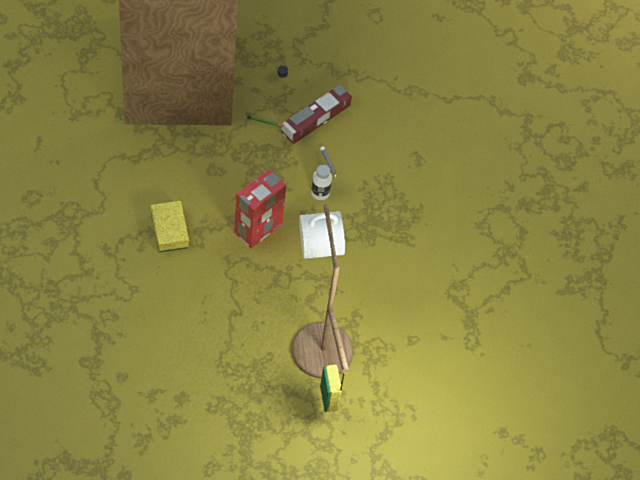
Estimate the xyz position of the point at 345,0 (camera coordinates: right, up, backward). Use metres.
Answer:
(0.064, 0.599, -4.059)

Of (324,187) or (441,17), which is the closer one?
(324,187)

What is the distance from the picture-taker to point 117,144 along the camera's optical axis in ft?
12.42

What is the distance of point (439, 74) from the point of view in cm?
396.1

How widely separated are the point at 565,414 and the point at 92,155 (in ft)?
4.04

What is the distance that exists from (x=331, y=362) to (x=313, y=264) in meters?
0.26

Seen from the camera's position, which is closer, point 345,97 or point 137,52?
point 137,52

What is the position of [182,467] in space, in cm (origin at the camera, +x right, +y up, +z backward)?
(-28.6, -47.4, -338.1)

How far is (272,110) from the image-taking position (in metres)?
3.87

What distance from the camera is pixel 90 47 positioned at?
3924mm

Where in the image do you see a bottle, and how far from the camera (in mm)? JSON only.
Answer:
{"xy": [321, 183], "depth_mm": 3690}

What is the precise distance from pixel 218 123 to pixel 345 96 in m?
0.31

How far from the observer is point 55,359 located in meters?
3.49

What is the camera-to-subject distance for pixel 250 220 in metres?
3.57

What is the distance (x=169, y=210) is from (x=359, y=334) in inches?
20.22

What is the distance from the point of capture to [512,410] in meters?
3.51

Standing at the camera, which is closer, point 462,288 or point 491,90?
point 462,288

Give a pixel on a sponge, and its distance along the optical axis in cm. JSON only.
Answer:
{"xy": [330, 388], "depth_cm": 331.3}

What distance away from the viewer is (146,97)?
3727mm
